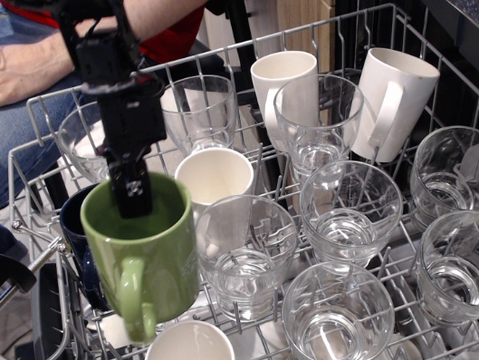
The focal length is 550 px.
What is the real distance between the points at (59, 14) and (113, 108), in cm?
7.3
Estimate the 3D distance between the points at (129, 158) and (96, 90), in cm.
5.5
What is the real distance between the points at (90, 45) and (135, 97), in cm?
4.7
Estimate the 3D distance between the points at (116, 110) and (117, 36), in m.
0.05
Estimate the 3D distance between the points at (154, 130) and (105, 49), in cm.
7.0
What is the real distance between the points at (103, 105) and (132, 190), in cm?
6.7
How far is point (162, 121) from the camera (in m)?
0.43
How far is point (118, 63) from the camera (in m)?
0.40
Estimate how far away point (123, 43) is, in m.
0.41
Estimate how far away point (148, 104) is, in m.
0.42
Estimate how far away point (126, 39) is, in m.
0.40
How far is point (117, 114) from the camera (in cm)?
41.9
